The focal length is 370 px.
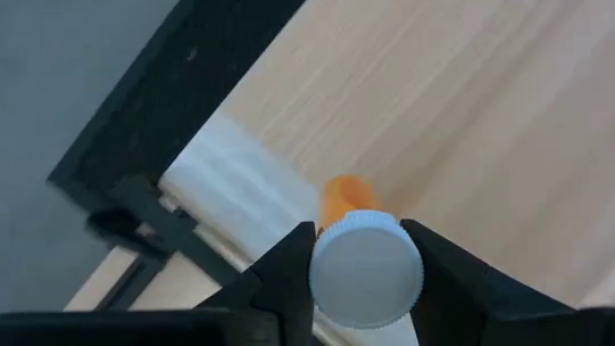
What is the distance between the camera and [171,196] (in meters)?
0.186

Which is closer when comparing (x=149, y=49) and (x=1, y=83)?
(x=149, y=49)

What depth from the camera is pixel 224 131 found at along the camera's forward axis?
0.182 meters

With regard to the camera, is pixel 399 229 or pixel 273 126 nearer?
pixel 399 229

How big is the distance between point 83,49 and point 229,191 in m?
1.255

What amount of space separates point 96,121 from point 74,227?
733mm

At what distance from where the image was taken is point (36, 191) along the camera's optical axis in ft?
3.972

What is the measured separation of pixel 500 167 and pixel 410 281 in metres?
0.114

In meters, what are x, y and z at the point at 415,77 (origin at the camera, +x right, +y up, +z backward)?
(0.051, 0.045, -0.172)

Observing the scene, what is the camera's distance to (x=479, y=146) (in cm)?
17.0

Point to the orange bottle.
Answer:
(347,200)

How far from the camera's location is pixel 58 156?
1.195m

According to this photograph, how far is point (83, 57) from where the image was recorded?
3.848 ft

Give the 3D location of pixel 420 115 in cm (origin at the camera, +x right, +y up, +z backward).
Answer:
(5.3, 2.7, -17.2)

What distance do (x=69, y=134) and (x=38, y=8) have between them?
40.9cm

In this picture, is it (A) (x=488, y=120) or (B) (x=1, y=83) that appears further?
(B) (x=1, y=83)

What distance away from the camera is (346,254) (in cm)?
8.3

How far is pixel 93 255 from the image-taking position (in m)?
1.198
